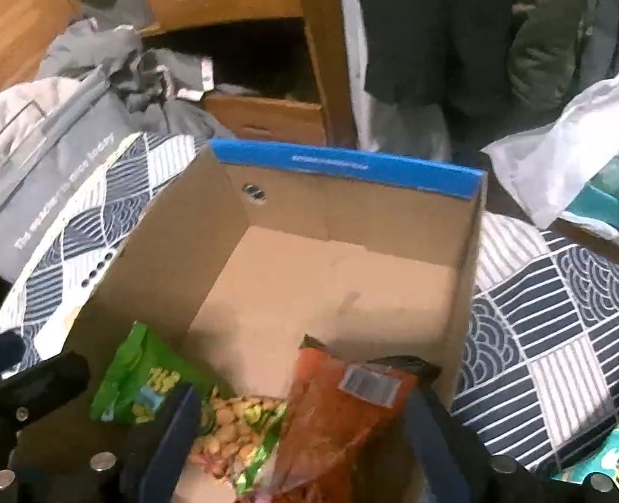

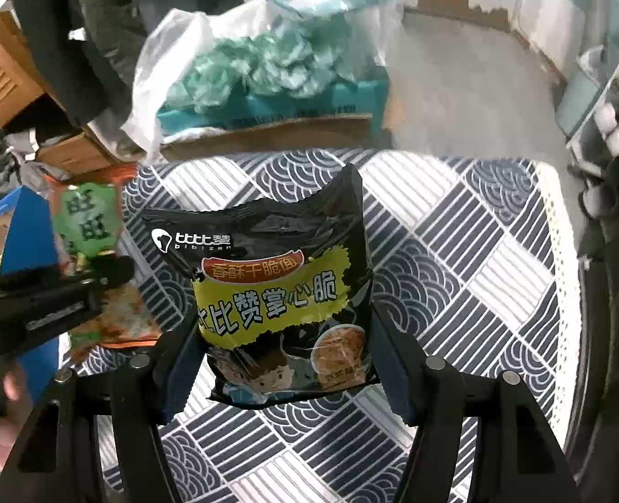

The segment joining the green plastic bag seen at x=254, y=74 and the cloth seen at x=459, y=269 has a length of 12.8 inches.
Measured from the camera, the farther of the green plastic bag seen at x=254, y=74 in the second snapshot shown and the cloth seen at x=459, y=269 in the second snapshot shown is the green plastic bag.
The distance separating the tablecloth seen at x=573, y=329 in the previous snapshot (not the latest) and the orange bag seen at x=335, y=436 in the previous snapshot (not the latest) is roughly 8.4 inches.
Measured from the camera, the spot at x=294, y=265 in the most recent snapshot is 3.8 inches away.
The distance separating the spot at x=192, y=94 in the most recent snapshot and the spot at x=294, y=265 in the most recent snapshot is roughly 11.1 inches.
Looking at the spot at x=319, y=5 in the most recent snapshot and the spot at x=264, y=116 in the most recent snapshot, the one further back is the spot at x=264, y=116 in the most recent snapshot.
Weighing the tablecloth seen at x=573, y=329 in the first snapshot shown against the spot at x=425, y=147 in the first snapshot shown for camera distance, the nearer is the tablecloth seen at x=573, y=329 in the first snapshot shown.
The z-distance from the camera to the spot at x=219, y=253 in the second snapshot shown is 3.6 inches.
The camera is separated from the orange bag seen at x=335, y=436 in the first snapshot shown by 7.0 inches.
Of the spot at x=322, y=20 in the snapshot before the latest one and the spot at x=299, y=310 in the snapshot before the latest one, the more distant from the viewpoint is the spot at x=322, y=20 in the snapshot before the latest one.
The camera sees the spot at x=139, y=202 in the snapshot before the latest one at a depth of 17.3 inches.
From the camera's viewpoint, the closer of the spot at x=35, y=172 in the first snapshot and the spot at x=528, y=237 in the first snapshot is the spot at x=528, y=237 in the first snapshot.
